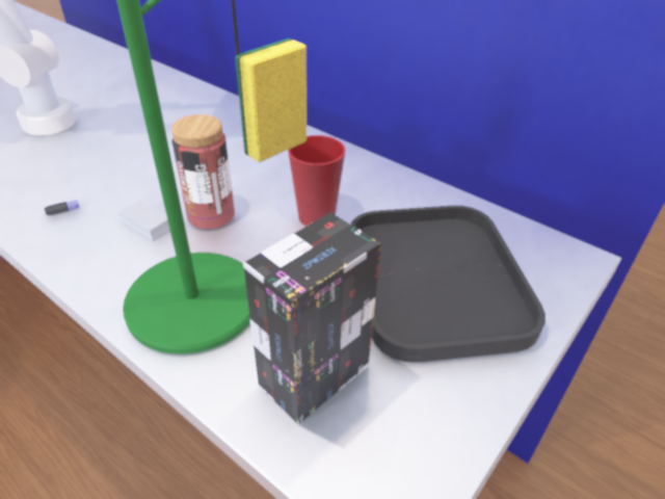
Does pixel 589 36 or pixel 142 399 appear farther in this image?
pixel 142 399

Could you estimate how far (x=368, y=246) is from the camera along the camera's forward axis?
46.0cm

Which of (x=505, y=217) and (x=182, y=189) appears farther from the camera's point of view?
(x=505, y=217)

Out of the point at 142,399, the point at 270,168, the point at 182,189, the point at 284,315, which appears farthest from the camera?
the point at 142,399

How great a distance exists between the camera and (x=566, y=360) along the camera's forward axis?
1.123 metres

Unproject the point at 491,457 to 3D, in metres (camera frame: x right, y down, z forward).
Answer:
(0.149, 0.194, 0.502)

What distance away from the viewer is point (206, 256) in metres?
0.686

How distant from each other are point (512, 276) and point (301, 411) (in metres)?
0.326

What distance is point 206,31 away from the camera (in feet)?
4.357

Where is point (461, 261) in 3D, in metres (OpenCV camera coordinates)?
(0.169, 0.016, 0.704)

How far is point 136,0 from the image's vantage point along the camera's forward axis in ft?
1.368

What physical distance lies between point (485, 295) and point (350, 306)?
0.807ft

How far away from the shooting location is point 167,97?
1.055 m

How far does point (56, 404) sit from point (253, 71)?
133.0 cm

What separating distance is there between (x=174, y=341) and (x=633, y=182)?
0.731 m

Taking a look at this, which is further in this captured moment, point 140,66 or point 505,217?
point 505,217

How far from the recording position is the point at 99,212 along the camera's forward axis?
30.43 inches

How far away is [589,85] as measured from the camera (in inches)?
32.31

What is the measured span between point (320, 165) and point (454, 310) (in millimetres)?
241

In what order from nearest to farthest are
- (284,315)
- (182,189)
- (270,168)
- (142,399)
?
(284,315) < (182,189) < (270,168) < (142,399)

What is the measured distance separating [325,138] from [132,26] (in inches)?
13.37

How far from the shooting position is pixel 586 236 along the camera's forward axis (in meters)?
0.951

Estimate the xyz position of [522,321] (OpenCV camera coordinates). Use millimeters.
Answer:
(221, 84, 627)
